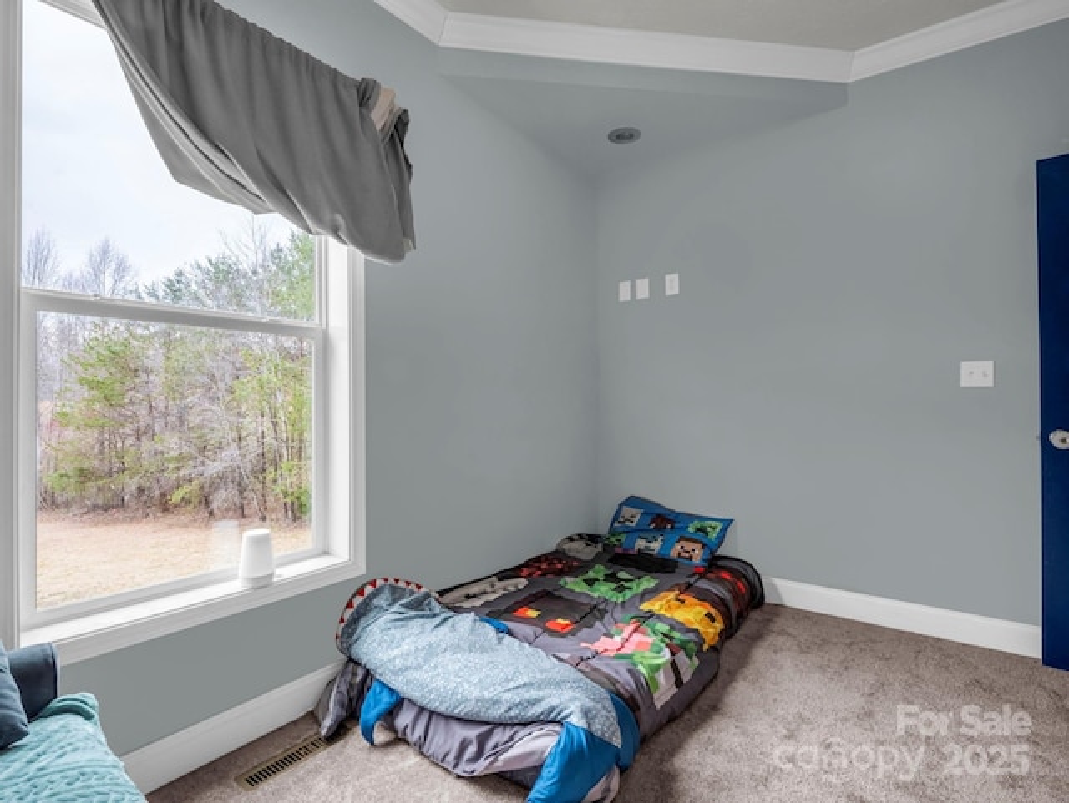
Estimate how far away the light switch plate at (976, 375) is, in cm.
237.9
